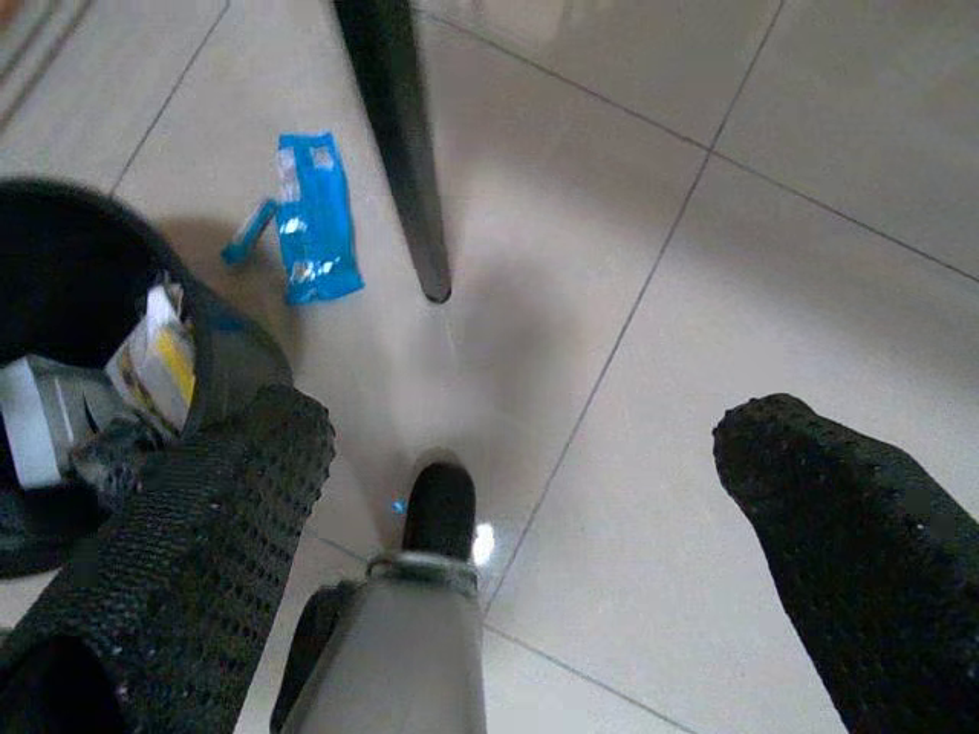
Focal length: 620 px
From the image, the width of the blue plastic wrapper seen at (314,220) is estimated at 7.1 cm.
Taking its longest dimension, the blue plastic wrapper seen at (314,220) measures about 17.7 cm.
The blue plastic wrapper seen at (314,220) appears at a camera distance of 60.7 cm.
